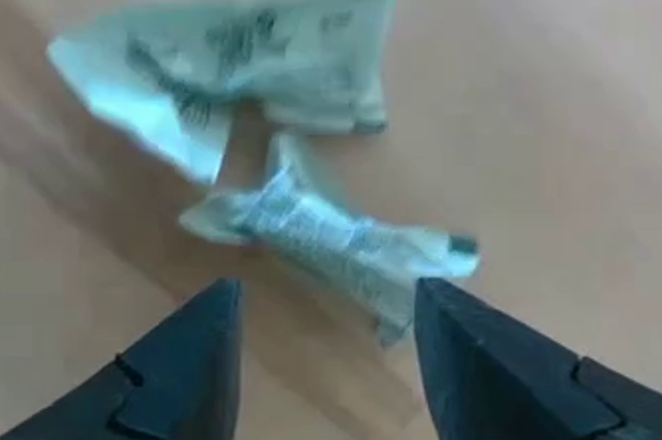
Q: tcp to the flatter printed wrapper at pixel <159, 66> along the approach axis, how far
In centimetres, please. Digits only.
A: 1.6
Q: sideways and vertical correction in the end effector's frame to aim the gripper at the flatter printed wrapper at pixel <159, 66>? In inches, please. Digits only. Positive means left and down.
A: 1.2, -1.5
